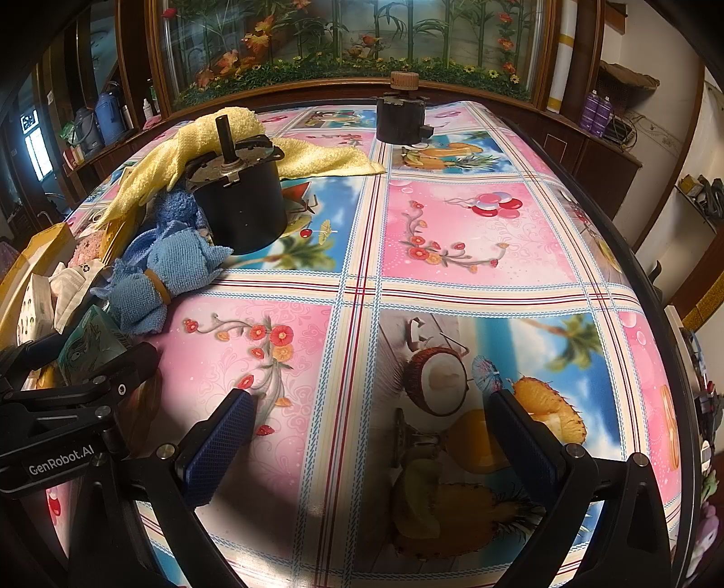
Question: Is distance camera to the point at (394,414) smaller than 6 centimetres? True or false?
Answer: false

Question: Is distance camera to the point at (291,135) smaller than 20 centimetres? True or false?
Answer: false

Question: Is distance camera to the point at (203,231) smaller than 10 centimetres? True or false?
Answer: false

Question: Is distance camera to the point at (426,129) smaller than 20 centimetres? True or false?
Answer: false

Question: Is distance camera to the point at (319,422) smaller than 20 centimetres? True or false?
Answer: true

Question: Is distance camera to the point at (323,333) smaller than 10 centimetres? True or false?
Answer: false

